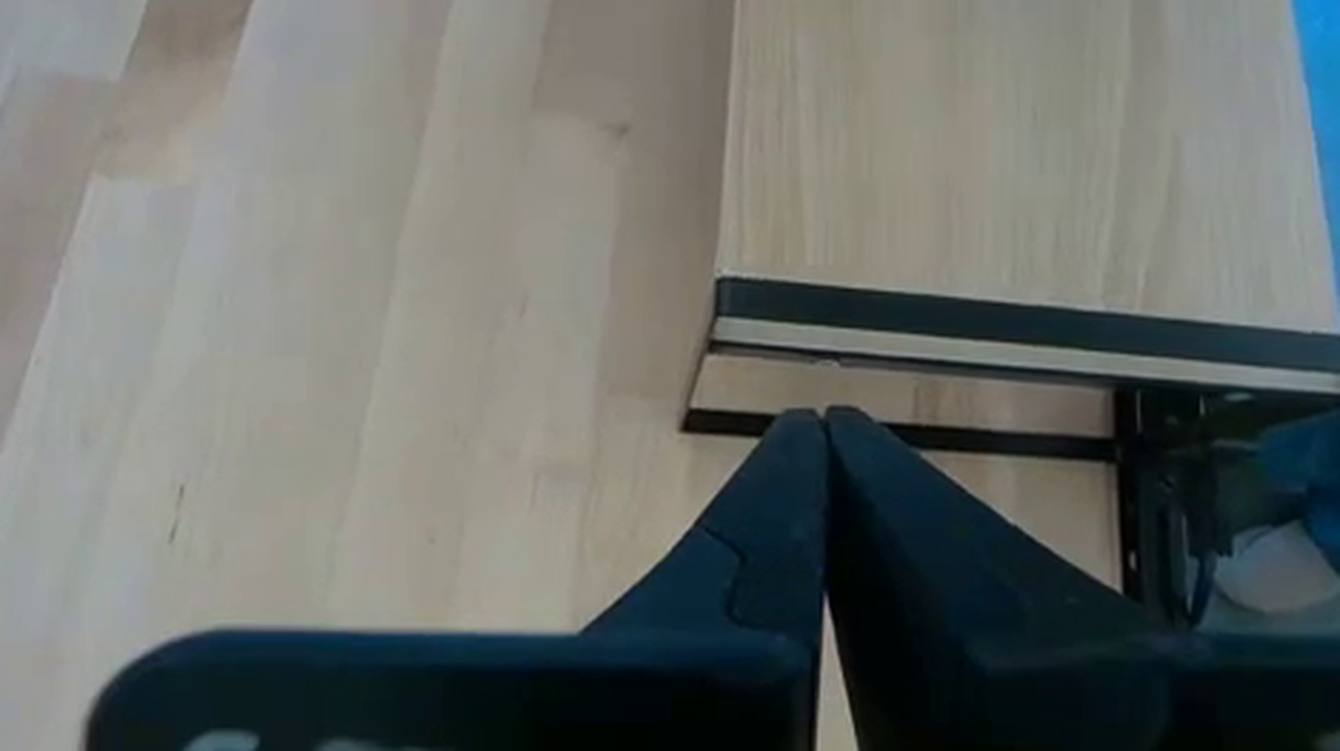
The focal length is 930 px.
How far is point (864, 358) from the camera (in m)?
0.247
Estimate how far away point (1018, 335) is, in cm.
24.1
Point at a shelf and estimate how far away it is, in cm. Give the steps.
Location: (1018, 49)
Edges: (736, 11), (1292, 48)
Size in the image = √((1292 − 736)² + (48 − 11)²) = 557 px
True size ≈ 19.2 cm
Depth = focal length × true size ÷ size in the image = 930 × 19.2 ÷ 557 = 32.1 cm
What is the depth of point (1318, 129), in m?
1.466
